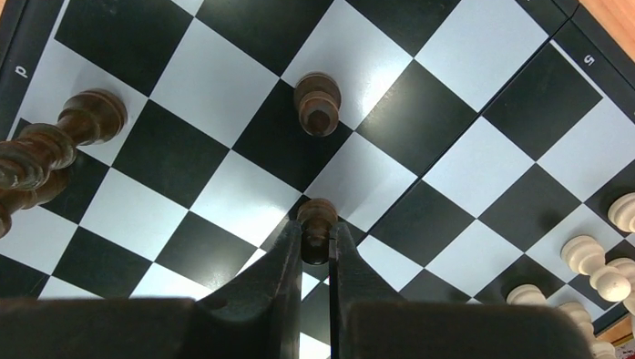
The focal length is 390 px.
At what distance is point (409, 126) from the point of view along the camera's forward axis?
0.14m

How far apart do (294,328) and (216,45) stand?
0.292 feet

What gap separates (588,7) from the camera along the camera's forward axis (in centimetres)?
13.6

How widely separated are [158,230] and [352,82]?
0.314 ft

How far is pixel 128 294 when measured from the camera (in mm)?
174

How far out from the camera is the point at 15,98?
0.13m

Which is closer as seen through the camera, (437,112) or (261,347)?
(261,347)

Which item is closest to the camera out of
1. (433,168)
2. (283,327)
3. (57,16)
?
(283,327)

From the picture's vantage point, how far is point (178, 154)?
0.14 metres

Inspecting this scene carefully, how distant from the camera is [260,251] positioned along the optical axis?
0.537 ft

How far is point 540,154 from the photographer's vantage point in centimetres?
14.5

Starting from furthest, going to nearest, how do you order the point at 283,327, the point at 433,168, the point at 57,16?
1. the point at 433,168
2. the point at 57,16
3. the point at 283,327

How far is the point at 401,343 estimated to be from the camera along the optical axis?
31 millimetres

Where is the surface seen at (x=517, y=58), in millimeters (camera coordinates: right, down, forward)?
(68, -41, 128)

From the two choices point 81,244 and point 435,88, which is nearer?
point 435,88

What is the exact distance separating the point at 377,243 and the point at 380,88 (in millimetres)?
65

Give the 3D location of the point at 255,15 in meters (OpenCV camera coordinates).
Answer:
(-0.019, -0.051, 0.122)

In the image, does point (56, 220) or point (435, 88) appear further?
point (56, 220)

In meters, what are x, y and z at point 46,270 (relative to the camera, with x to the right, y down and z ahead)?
(-0.113, 0.038, 0.167)

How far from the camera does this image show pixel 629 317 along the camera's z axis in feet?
0.66

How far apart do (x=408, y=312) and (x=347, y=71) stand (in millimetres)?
108

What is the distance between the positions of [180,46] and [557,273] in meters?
0.18
